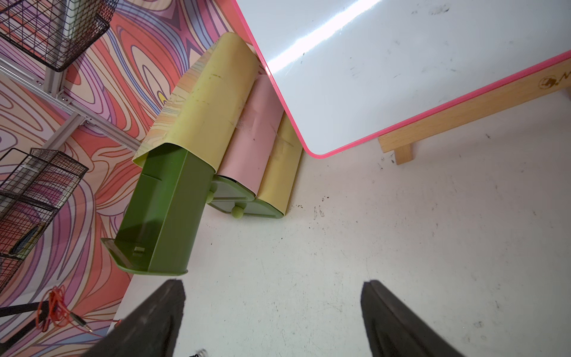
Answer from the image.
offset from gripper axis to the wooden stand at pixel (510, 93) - Right 22.4 centimeters / up 7.0 centimeters
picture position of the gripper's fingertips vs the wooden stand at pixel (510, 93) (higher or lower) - Lower
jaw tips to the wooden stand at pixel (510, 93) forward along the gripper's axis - 14.4 centimeters
